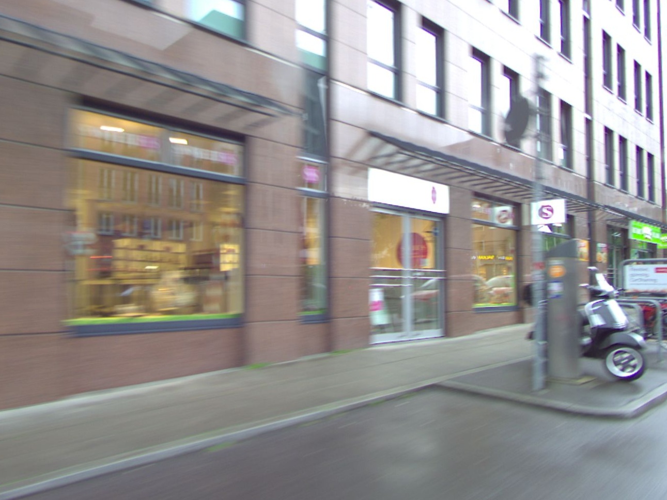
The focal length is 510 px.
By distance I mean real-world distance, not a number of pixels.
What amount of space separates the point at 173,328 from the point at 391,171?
5318 mm

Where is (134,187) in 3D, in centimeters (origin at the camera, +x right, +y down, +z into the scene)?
(-472, -143, 1172)

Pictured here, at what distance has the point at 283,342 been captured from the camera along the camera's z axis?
7722 mm

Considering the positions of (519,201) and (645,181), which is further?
(645,181)

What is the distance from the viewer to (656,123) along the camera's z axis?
2330 cm

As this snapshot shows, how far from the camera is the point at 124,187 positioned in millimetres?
11581

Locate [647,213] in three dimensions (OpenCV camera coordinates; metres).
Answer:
(11.67, -1.31, 20.95)

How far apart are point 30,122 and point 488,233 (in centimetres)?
1249

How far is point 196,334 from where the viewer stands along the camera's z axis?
22.2 ft

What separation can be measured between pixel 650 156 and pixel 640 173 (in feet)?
2.95

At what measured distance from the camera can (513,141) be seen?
1423cm

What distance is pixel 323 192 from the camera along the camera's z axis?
8723mm

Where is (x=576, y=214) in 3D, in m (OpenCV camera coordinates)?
(7.32, -1.04, 16.72)

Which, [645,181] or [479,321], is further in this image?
[645,181]

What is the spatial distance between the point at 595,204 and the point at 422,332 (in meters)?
10.7

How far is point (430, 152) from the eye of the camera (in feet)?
29.9

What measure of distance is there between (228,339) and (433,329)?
17.1 ft

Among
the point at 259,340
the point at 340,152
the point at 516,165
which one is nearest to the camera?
the point at 259,340

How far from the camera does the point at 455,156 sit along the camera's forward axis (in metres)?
10.5

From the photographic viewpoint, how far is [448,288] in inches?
447

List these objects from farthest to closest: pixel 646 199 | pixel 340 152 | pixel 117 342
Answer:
pixel 646 199
pixel 340 152
pixel 117 342

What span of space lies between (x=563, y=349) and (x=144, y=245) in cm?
3178

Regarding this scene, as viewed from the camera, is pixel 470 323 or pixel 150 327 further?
pixel 470 323
